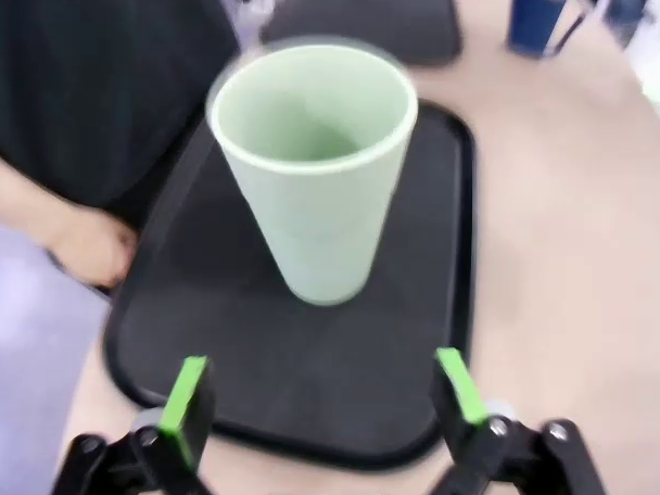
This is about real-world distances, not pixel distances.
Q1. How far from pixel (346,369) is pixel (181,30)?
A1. 37.4 centimeters

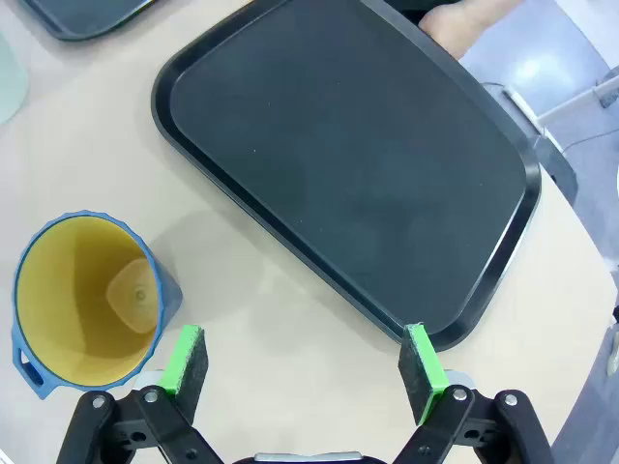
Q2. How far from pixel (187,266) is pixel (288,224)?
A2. 8.3 centimeters

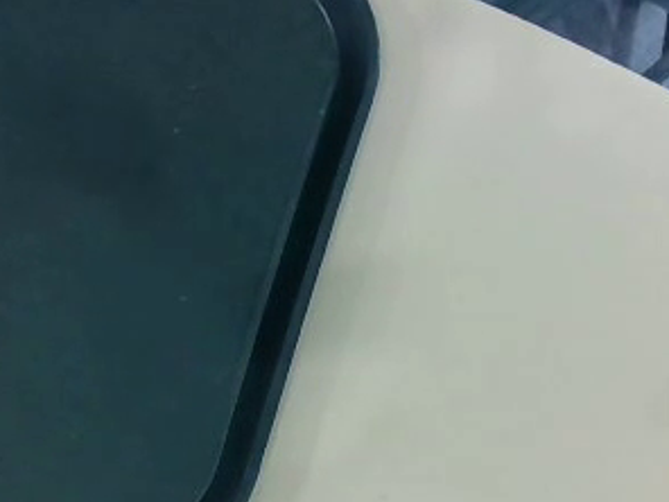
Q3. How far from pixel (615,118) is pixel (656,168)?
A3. 3.0 centimeters

